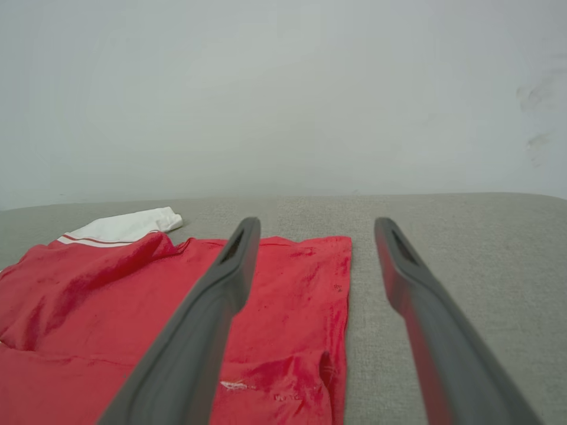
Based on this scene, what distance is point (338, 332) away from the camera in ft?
0.76

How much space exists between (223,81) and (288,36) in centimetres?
15.1

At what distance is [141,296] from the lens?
1.009ft

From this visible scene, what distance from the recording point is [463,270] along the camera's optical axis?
0.27 m

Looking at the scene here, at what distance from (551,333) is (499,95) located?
0.45m

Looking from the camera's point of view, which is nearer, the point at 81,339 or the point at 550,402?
the point at 550,402

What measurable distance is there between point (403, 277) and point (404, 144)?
1.795 feet

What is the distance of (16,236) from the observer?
487 mm

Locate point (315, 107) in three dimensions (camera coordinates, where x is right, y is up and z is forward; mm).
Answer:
(63, 205, 558)

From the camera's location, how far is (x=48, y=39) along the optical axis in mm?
602

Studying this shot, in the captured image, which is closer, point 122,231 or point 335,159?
point 122,231

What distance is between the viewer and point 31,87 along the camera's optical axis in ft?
2.20

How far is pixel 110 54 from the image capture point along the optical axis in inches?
23.21

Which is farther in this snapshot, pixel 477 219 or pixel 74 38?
pixel 74 38

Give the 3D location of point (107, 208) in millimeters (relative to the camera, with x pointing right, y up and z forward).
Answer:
(-308, 7, 534)

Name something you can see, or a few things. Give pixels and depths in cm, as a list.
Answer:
- garment (85, 295): 31.8 cm

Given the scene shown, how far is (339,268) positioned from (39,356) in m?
0.28

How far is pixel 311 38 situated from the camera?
19.67 inches
